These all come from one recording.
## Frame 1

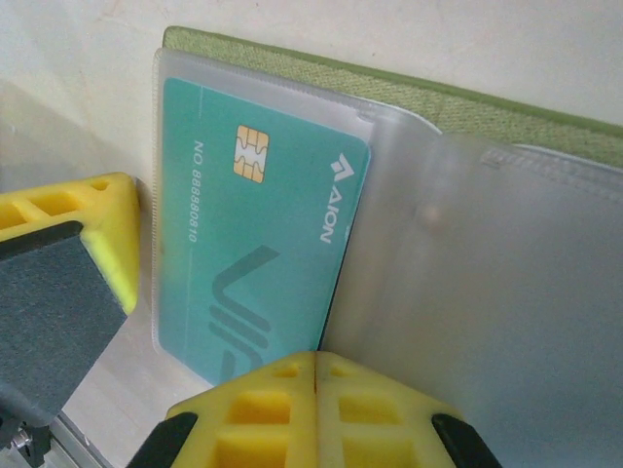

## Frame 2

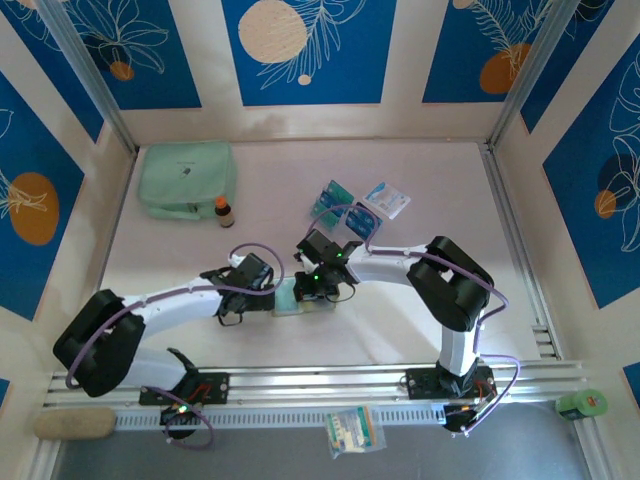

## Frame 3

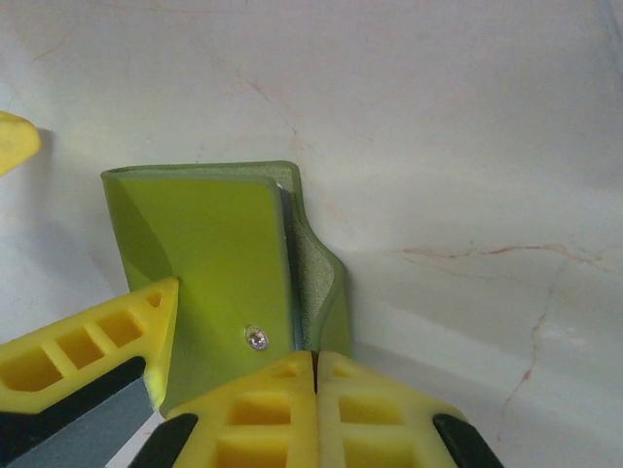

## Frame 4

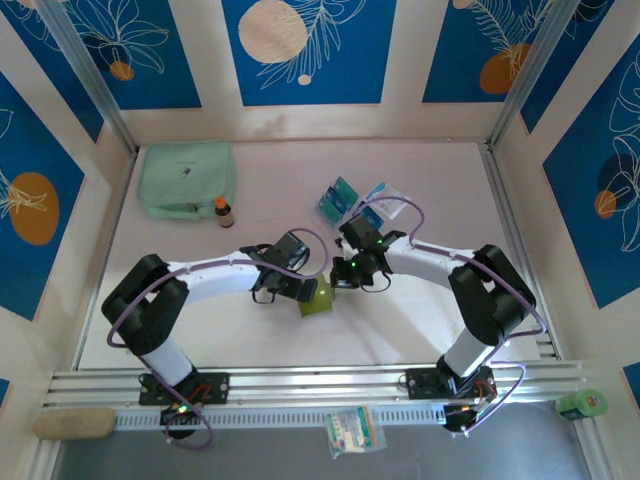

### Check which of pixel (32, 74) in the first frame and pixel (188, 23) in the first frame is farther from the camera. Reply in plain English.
The more distant is pixel (32, 74) in the first frame.

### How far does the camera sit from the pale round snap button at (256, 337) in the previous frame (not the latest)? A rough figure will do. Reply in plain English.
I'd estimate 5 inches.

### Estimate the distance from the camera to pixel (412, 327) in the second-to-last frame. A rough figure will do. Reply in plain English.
It's about 4 inches away.

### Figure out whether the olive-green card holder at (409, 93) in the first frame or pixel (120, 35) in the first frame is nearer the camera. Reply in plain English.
The olive-green card holder at (409, 93) in the first frame, by the look of it.

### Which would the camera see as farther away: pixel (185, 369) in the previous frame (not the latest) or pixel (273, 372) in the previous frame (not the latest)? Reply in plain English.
Farther: pixel (185, 369) in the previous frame (not the latest)

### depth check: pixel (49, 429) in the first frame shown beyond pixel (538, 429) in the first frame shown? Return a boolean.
True

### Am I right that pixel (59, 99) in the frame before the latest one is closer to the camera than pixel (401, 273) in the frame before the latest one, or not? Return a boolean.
False

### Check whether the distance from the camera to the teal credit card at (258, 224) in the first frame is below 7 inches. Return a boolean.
True

